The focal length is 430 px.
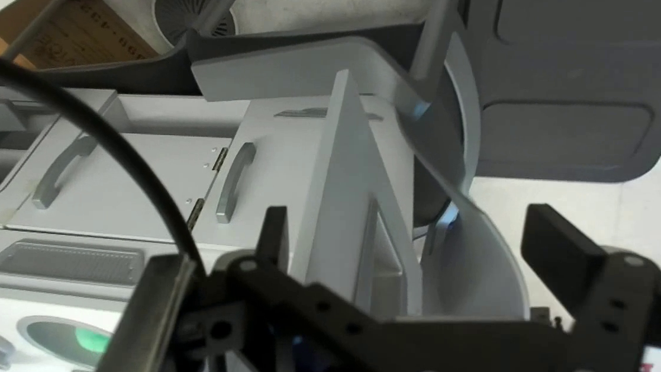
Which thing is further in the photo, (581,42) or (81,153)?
(581,42)

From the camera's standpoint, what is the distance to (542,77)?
85.0 centimetres

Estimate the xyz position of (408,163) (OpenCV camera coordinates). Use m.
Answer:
(0.100, -0.030, 0.559)

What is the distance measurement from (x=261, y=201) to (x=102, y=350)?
0.915 feet

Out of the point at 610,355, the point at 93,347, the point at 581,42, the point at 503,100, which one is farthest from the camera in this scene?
the point at 503,100

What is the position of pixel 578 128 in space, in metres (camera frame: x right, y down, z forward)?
(0.535, -0.123, 0.936)

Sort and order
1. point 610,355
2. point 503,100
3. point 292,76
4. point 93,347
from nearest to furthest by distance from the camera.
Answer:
1. point 610,355
2. point 292,76
3. point 93,347
4. point 503,100

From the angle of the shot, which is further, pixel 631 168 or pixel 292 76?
pixel 631 168

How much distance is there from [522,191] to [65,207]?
1.101 metres

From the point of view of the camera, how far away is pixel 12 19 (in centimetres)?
97.4

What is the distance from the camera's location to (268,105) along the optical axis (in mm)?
661

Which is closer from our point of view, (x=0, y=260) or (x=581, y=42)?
(x=0, y=260)

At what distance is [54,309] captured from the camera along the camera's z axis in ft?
1.513

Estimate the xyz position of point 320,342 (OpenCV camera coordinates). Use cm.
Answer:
(-0.2, 3.1, 8.7)

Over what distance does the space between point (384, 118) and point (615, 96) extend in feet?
1.799

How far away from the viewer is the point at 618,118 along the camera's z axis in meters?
0.898

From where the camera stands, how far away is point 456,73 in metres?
0.667

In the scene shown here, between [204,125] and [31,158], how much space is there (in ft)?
0.805

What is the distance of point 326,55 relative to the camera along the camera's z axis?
46.1 centimetres

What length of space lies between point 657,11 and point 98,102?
93.9cm

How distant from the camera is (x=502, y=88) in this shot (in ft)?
2.903

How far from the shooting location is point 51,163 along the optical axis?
0.608m

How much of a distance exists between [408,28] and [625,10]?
407 millimetres
